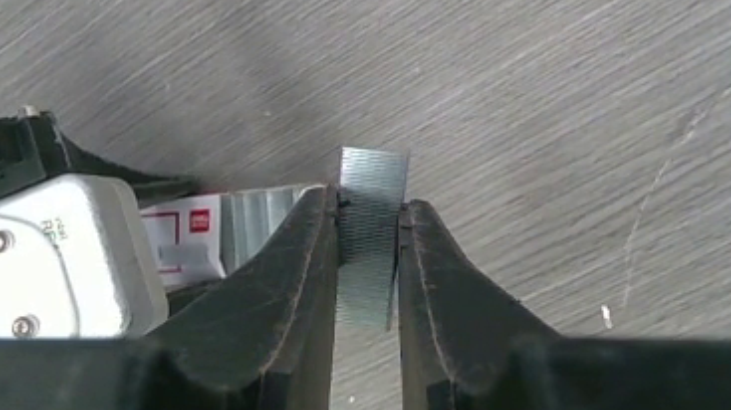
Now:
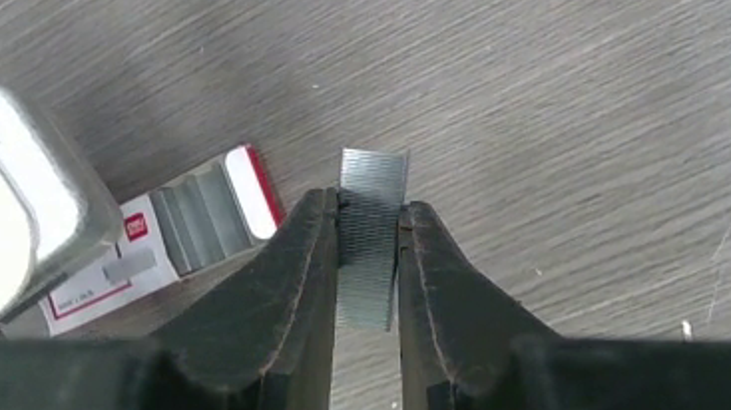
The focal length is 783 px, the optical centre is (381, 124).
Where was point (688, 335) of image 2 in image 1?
[615, 321]
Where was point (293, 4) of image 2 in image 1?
[246, 41]
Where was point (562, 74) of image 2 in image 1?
[483, 89]
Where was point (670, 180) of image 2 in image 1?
[582, 179]
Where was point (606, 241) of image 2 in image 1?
[530, 238]
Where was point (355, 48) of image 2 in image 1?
[301, 77]
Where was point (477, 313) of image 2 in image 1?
on the gripper
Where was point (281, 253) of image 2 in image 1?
on the gripper
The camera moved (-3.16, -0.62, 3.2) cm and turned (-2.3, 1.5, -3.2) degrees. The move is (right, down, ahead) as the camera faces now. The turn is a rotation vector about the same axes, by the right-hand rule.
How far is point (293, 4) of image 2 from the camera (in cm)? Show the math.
Match in image 1: (246, 41)
Lens distortion: small
Corrected for the turn = (246, 41) rotated by (2.3, -1.5, 3.2) degrees = (230, 1)
Parallax in x = 230 - 293 = -63 px
Pixels from centre = 230 - 381 = -151 px
Depth = (focal length × move right - pixels from centre × move ahead) / parallax = (783 × (-3.16) - (-151) × 3.2) / (-63) = (-2474.28 - (-483.2)) / (-63) = -1991.08 / (-63) = 31.6 cm
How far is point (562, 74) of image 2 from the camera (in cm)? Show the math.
Match in image 1: (483, 89)
Lens distortion: small
Corrected for the turn = (483, 89) rotated by (2.3, -1.5, 3.2) degrees = (465, 63)
Parallax in x = 465 - 562 = -97 px
Pixels from centre = 465 - 381 = 84 px
Depth = (focal length × move right - pixels from centre × move ahead) / parallax = (783 × (-3.16) - 84 × 3.2) / (-97) = (-2474.28 - 268.8) / (-97) = -2743.08 / (-97) = 28.3 cm
